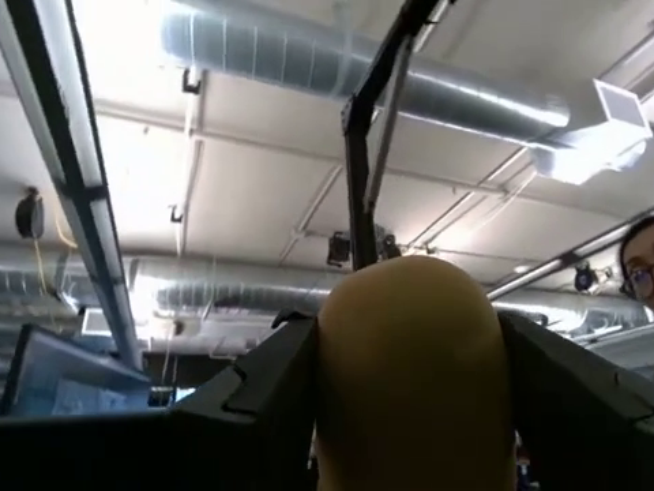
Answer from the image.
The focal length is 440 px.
1. please estimate depth for the brown oval fruit at (406, 375)
(in cm) A rough figure will do.
9 cm
2. please estimate depth for the surface at (457, 90)
(in cm) A rough figure will do.
208 cm
3. please estimate depth for the surface at (572, 51)
(in cm) A rough figure will do.
232 cm
4. please estimate depth for the surface at (169, 283)
(in cm) A rough figure will do.
417 cm
5. please estimate depth for the surface at (316, 66)
(in cm) A rough figure will do.
181 cm
6. please estimate depth for the surface at (440, 449)
(in cm) A rough figure will do.
9 cm
7. I'd like the distance from the camera to the surface at (638, 37). (in cm) A rough figure will do.
223 cm
